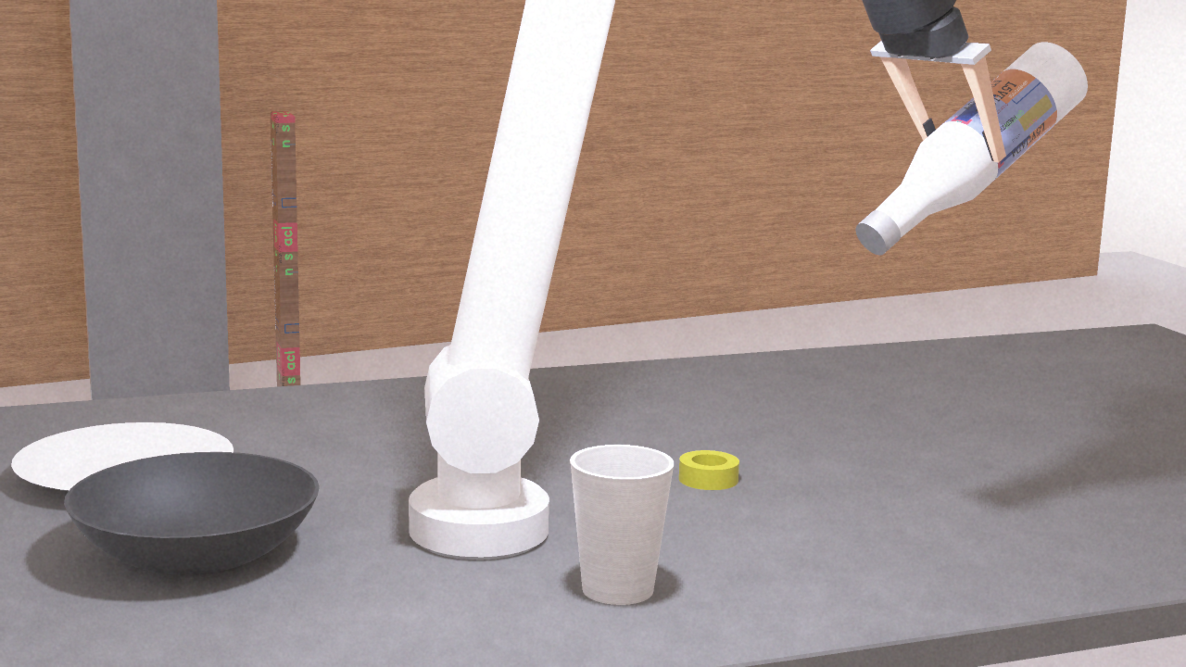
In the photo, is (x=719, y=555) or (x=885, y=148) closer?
(x=719, y=555)

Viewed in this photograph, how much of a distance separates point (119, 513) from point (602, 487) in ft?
1.319

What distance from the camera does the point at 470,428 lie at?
3.945 feet

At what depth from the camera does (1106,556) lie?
126.5cm

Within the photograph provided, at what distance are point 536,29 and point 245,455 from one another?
43.0 centimetres

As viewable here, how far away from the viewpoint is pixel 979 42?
19.944 feet

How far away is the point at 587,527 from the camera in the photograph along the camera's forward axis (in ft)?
3.735

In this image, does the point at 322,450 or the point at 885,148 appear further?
the point at 885,148

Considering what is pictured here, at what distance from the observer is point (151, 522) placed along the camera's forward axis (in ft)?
4.118

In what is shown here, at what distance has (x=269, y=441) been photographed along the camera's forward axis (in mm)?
1488

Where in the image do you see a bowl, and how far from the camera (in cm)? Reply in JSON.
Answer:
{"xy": [192, 509], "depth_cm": 127.7}

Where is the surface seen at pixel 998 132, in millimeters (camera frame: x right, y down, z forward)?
(309, -154, 1199)

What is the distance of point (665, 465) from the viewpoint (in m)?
1.161

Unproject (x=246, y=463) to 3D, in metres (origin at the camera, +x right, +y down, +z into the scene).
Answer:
(-0.285, 0.107, 1.294)

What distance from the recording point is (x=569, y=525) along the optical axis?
4.261 ft

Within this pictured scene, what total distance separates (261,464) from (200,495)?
55 mm

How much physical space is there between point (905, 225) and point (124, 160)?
3440 mm

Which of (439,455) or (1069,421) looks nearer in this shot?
(439,455)
